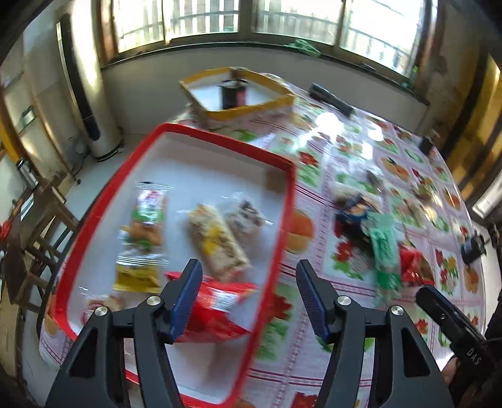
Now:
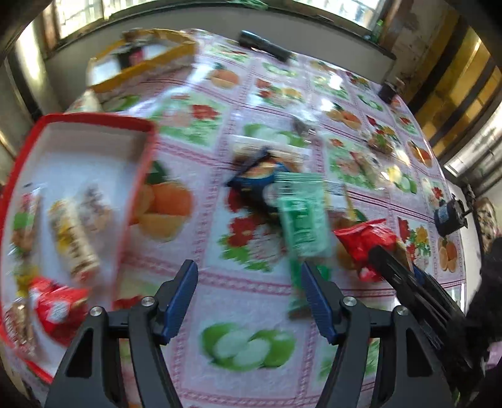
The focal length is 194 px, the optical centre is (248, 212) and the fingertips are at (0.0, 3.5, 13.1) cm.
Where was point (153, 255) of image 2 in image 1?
[288, 263]
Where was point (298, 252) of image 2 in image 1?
[383, 266]
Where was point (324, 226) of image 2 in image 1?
[396, 251]
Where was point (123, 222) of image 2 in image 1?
[277, 235]
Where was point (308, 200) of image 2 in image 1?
[386, 232]
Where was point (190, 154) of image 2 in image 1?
[306, 191]
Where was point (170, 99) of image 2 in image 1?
[282, 142]
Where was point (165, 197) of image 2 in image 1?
[295, 222]
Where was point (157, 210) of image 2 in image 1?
[291, 230]
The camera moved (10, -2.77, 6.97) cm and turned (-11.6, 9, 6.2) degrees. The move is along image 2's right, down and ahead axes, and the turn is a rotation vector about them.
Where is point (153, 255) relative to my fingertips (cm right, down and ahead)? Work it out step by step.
In image 1: (288, 263)
Lens distortion: too large to triangulate
Estimated depth ≈ 15.5 cm
Right of the camera ≈ -8.5 cm
Down from the camera ≈ 3.8 cm
Offset = (right, down, depth) - fingertips = (-8.5, 3.8, 15.5) - (0.0, 3.5, 13.1) = (-8.5, 0.3, 2.4) cm
Between the fingers? no
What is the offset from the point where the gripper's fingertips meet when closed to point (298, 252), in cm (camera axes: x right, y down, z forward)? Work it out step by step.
In image 1: (383, 266)
Lens distortion: too large to triangulate
Estimated depth ≈ 15.9 cm
Right of the camera ≈ 4.2 cm
Down from the camera ≈ 3.5 cm
Offset = (right, down, depth) - fingertips = (4.2, 3.5, 15.9) - (0.0, 3.5, 13.1) = (4.2, 0.0, 2.8) cm
Between the fingers? no
